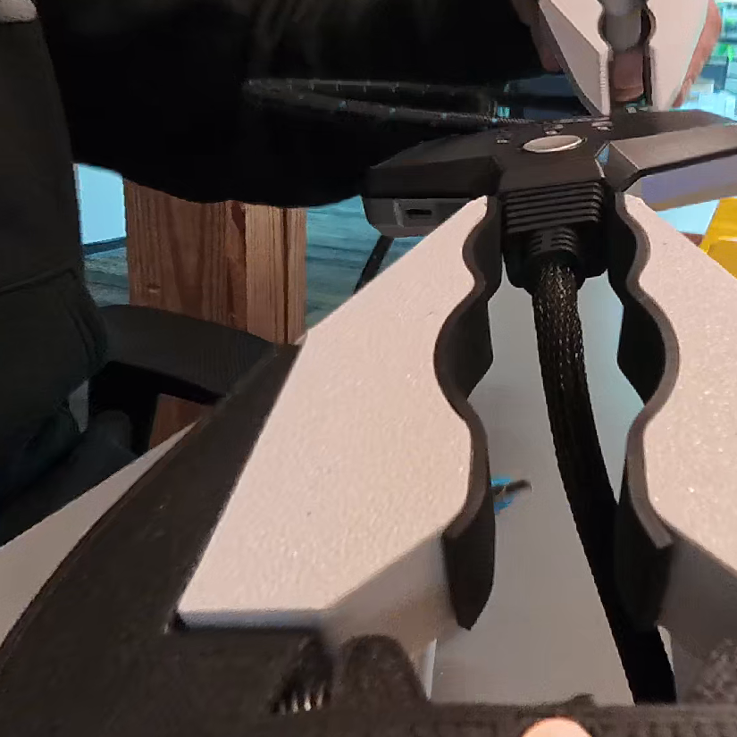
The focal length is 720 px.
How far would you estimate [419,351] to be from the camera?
0.308ft

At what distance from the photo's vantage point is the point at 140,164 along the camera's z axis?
0.499 metres

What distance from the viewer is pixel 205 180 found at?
1.645 ft

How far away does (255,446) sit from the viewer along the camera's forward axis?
0.283 ft

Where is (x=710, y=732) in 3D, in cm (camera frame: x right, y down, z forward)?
(2.5, 2.6, 5.1)

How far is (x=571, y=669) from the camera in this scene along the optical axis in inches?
9.33

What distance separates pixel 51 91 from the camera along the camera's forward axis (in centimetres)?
41.8

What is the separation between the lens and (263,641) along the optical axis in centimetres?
6.9

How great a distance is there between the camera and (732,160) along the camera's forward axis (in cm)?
15.0

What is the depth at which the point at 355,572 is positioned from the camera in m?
0.072
